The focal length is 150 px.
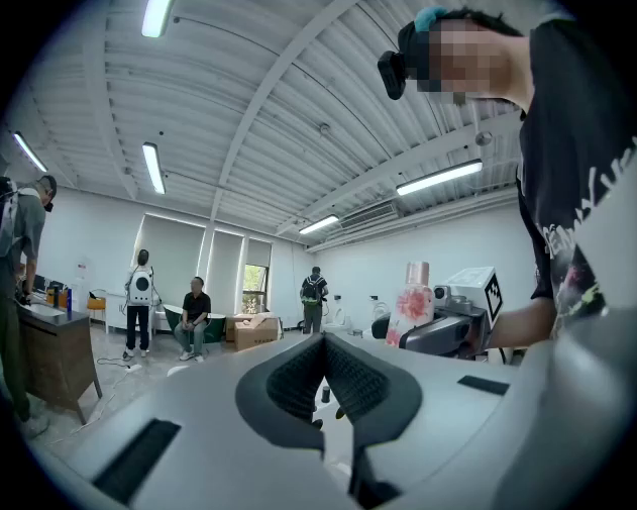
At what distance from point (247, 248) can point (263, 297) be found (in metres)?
1.58

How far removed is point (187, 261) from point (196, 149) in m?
2.76

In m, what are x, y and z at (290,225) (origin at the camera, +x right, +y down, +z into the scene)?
(-0.739, -0.767, 3.906)

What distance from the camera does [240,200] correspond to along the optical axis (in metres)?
3.14

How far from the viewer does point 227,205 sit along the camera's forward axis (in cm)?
330.5

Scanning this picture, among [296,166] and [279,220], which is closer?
[296,166]

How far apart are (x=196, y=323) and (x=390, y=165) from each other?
3.89 m

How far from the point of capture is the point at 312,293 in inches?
134.62

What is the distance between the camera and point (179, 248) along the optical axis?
3089mm

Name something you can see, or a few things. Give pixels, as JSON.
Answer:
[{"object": "bottle", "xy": [412, 301]}]

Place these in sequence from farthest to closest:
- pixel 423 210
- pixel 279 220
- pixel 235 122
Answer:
pixel 279 220 → pixel 423 210 → pixel 235 122

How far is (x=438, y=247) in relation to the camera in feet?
9.08

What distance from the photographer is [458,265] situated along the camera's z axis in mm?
2416

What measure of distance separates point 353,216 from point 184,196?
402.7 cm

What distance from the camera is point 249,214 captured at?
377.6 cm

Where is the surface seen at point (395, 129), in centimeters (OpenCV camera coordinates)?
(95.6, -157.0, 146.8)

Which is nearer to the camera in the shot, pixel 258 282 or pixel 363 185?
pixel 363 185

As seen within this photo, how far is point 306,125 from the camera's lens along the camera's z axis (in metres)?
1.53
